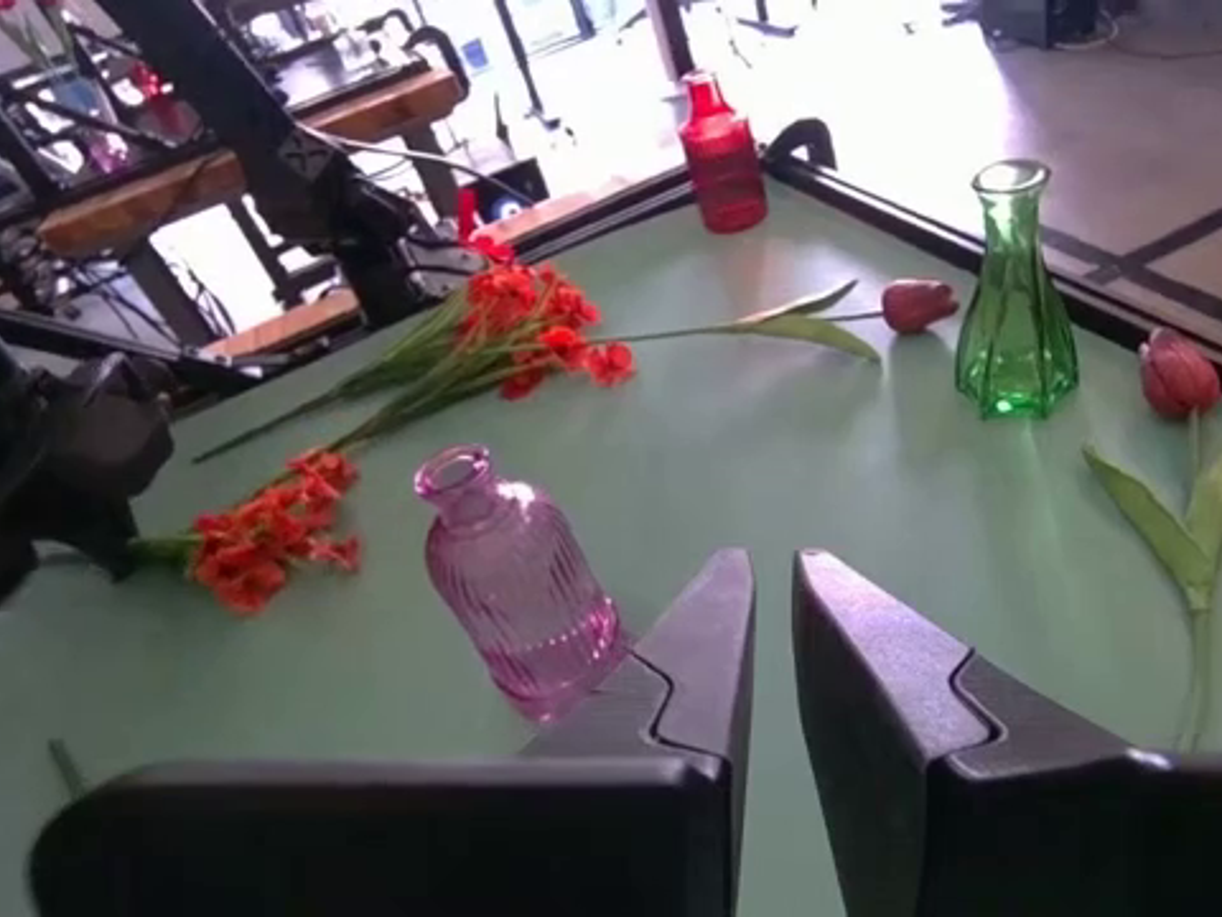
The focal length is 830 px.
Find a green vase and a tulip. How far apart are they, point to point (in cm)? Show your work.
Green vase: at (1014, 347), depth ≈ 42.9 cm
Tulip: at (1179, 373), depth ≈ 39.7 cm
Gap in the image plane ≈ 7.0 cm
Depth gap = 42.9 - 39.7 = 3.2 cm
Distance = √(gap in the image plane² + depth gap²) = √(7.0² + 3.2²) = 7.7 cm
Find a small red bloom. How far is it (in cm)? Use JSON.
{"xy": [607, 357], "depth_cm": 56.6}
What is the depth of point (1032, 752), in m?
0.058
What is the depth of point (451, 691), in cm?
39.1
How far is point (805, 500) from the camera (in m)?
0.433
